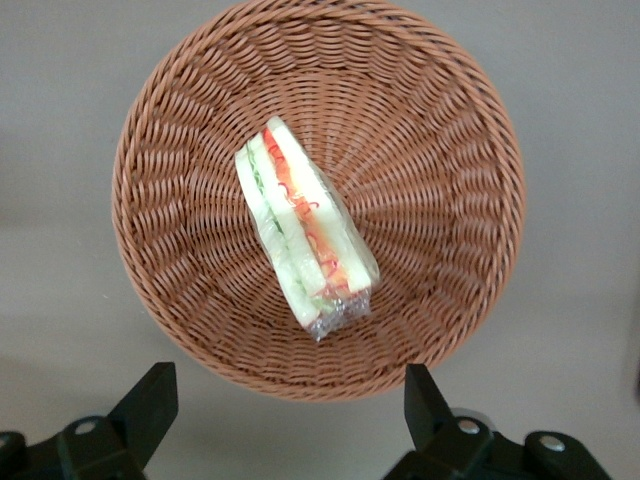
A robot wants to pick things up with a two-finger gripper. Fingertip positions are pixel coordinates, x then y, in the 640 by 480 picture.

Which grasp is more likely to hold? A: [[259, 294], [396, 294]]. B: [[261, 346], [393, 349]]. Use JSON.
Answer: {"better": "A", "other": "misses"}

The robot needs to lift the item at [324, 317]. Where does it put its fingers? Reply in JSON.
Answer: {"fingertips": [[264, 283], [359, 196]]}

